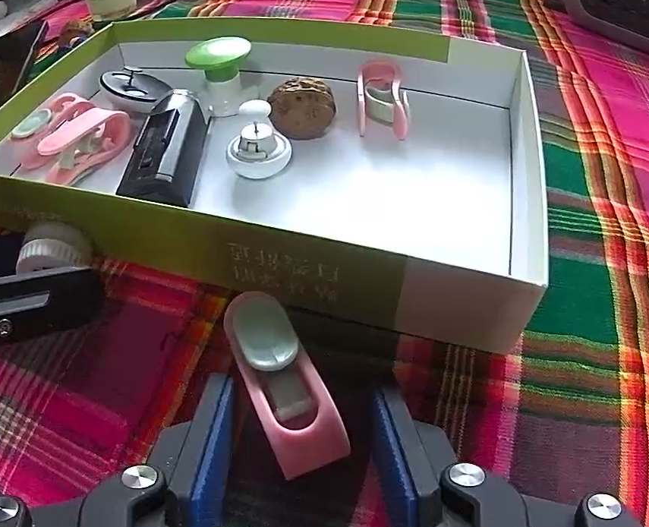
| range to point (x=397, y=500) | 3.2 in |
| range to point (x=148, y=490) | 2.8 in |
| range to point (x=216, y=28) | 9.1 in |
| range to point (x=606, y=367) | 5.1 in |
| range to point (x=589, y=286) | 5.9 in |
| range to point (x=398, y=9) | 12.8 in |
